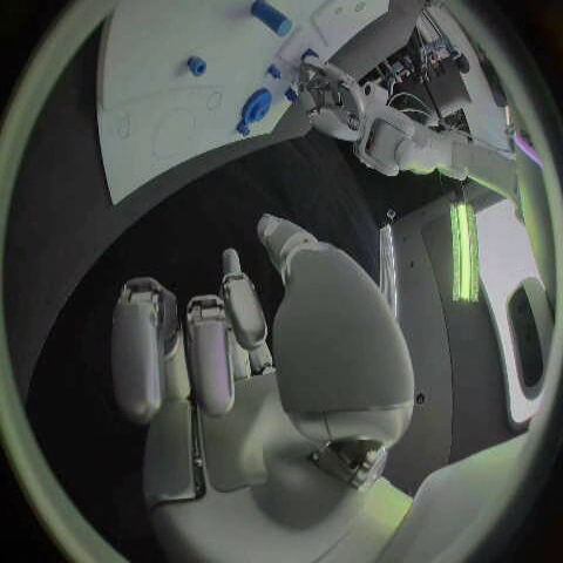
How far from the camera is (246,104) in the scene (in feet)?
0.650
